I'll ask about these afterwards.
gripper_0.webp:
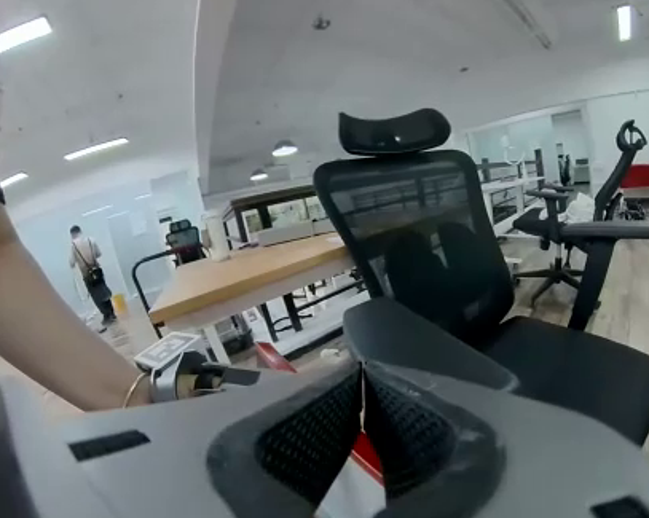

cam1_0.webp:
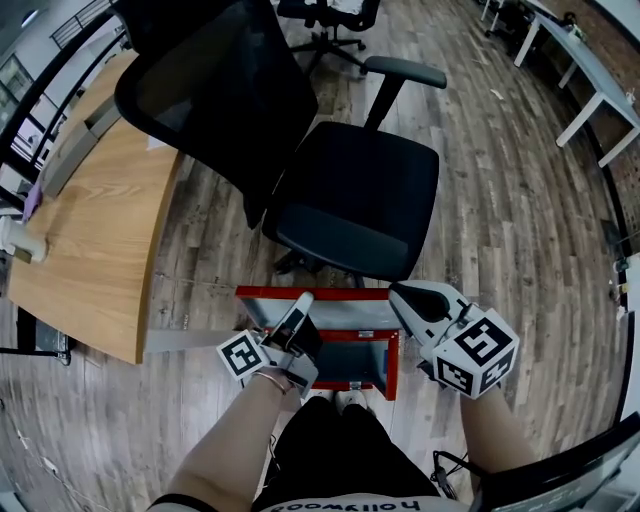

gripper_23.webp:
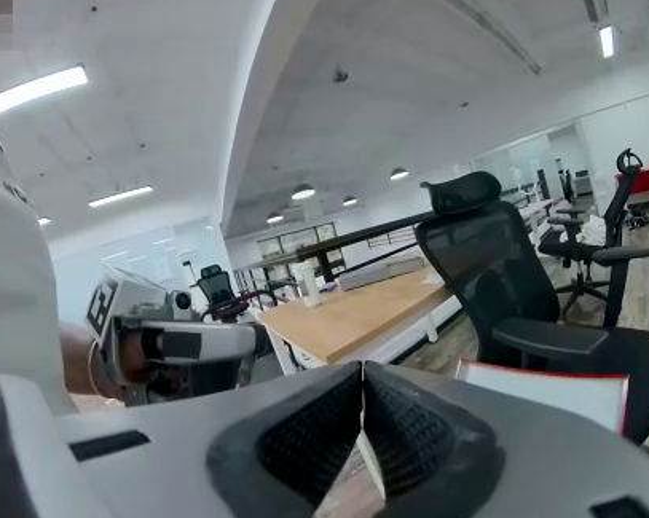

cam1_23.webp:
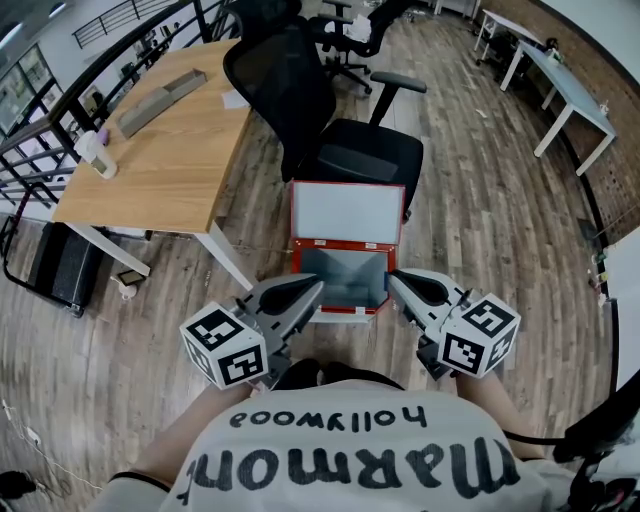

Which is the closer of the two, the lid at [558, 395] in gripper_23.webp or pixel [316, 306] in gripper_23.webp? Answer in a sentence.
Pretty sure it's the lid at [558, 395] in gripper_23.webp.

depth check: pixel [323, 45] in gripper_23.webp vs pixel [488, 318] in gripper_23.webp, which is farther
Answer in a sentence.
The more distant is pixel [323, 45] in gripper_23.webp.

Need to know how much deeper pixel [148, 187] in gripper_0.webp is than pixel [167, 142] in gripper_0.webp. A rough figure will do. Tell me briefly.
About 0.8 meters.

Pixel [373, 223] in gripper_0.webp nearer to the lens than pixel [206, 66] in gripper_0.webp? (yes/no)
yes

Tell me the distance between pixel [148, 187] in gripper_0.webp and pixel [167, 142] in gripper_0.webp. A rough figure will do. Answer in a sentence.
The distance is about 1.3 meters.

